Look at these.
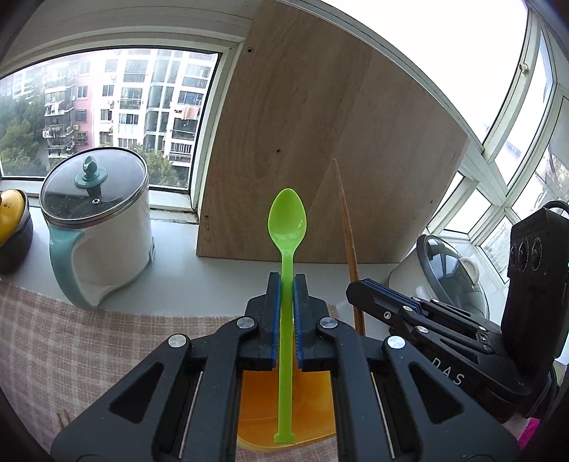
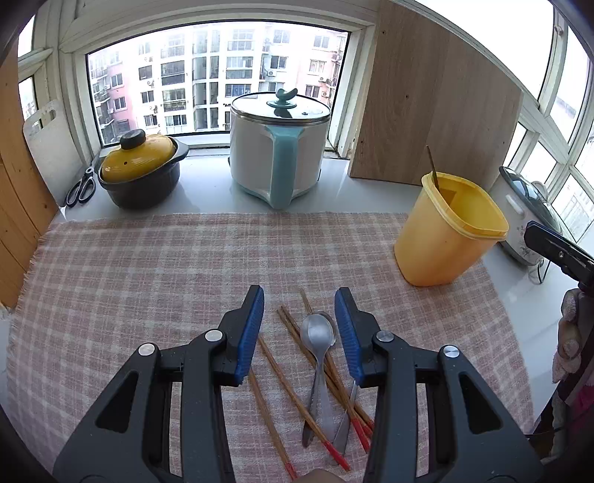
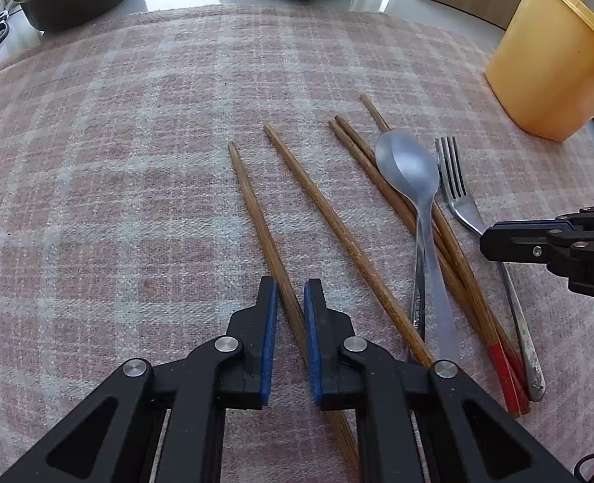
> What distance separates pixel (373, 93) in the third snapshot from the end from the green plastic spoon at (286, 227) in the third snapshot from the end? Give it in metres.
roughly 0.270 metres
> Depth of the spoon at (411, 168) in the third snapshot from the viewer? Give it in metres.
0.150 metres, roughly.
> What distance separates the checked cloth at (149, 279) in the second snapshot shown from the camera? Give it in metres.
Roughly 0.254 metres.
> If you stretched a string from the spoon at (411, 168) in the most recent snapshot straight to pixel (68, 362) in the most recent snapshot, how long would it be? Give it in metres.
My estimate is 0.201 metres.
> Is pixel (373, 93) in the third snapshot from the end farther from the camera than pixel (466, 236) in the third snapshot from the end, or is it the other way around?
Pixel (466, 236) in the third snapshot from the end lies farther out.
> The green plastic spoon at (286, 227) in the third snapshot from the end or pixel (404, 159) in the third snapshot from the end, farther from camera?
I'd go with pixel (404, 159) in the third snapshot from the end.
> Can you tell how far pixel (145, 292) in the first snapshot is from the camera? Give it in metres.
Looks like 0.268 metres.
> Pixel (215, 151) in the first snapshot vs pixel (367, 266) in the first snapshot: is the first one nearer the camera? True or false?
True.
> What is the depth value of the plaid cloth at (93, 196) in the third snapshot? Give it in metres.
I'd estimate 0.129 metres.
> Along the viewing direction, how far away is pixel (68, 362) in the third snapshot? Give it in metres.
0.100 metres, roughly.
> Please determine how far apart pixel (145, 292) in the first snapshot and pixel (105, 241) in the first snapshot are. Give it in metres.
I'd say 0.118 metres.
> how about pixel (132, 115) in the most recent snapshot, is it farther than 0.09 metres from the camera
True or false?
True.
